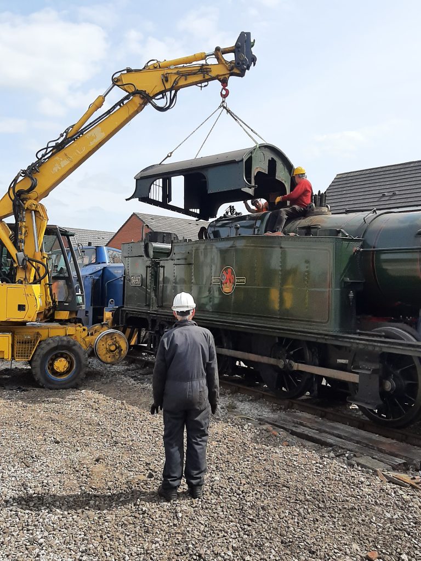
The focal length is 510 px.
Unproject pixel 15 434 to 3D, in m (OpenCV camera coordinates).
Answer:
(-2.24, 1.76, 5.80)

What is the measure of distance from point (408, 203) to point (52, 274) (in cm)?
1015

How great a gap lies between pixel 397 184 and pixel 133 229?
981 inches

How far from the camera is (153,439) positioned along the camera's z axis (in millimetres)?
5613

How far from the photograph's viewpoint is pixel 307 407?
7020 mm

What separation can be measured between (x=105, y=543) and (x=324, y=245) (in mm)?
4449

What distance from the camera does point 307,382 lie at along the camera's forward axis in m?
7.14

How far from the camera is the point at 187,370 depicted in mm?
4207

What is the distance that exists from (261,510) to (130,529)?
3.39 ft

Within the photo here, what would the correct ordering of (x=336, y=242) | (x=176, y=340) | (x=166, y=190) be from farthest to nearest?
1. (x=166, y=190)
2. (x=336, y=242)
3. (x=176, y=340)

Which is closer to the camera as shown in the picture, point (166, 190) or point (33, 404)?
point (33, 404)

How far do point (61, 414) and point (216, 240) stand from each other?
3681 millimetres

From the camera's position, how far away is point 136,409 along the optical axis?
22.7 ft

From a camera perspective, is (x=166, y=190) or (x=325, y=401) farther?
(x=166, y=190)

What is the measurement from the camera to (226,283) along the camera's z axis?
27.1 feet

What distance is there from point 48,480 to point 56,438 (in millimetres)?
1206

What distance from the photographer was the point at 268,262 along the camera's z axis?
291 inches

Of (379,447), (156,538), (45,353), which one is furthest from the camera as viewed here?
(45,353)

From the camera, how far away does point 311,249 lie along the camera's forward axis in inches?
266

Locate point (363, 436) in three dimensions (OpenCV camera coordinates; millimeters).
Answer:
(1776, 1814, 5902)

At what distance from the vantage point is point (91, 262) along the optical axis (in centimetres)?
1512

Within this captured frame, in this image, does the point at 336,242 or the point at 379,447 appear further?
the point at 336,242

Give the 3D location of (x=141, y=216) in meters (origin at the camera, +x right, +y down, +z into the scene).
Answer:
(-4.96, -4.60, 36.56)
